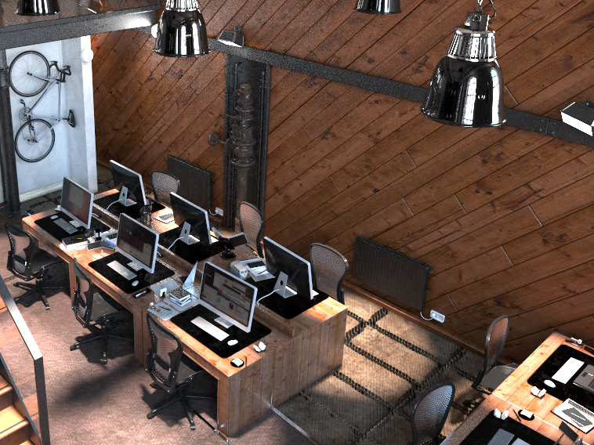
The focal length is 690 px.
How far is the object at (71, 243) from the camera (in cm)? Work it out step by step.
Opposite edges: (59, 246), (87, 241)
True size: about 36.3 cm
Size in the image = sqrt((87 - 59)^2 + (246 - 241)^2) = 28 px
Depth = focal length * true size / size in the image = 690 * 36.3 / 28 = 894.5 cm
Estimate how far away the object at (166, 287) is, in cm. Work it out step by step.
Opposite edges: (153, 292), (175, 280)
True size: about 27.6 cm
Size in the image = sqrt((175 - 153)^2 + (292 - 280)^2) = 25 px
Depth = focal length * true size / size in the image = 690 * 27.6 / 25 = 761.8 cm
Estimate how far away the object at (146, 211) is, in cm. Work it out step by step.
Opposite edges: (146, 197), (145, 224)
True size: about 36.2 cm
Size in the image = sqrt((146 - 145)^2 + (224 - 197)^2) = 27 px
Depth = focal length * true size / size in the image = 690 * 36.2 / 27 = 925.1 cm
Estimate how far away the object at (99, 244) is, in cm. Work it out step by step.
Opposite edges: (86, 245), (115, 244)
True size: about 35.4 cm
Size in the image = sqrt((115 - 86)^2 + (245 - 244)^2) = 29 px
Depth = focal length * true size / size in the image = 690 * 35.4 / 29 = 842.3 cm
